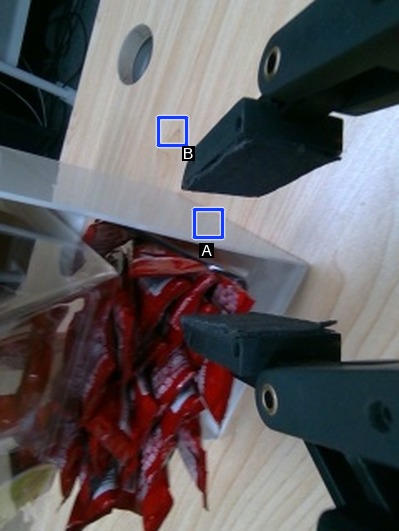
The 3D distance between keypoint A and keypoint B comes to 11.8 centimetres.
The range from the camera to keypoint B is 29.1 centimetres.
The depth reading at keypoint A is 21.1 centimetres.
